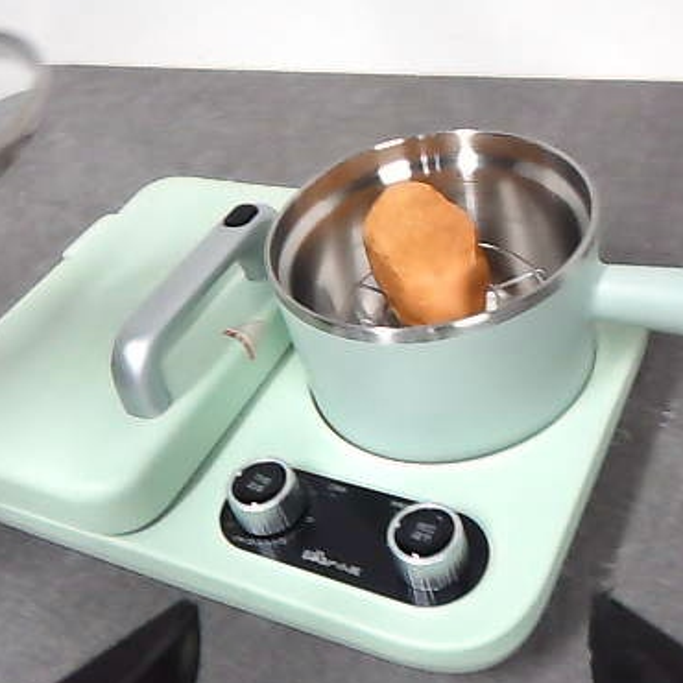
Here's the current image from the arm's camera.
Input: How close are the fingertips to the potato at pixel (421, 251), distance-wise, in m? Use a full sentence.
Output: Distance from the claw tips to the potato at pixel (421, 251) is estimated at 0.285 metres.
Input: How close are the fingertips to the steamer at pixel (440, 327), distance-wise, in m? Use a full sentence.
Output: Distance from the claw tips to the steamer at pixel (440, 327) is estimated at 0.228 metres.
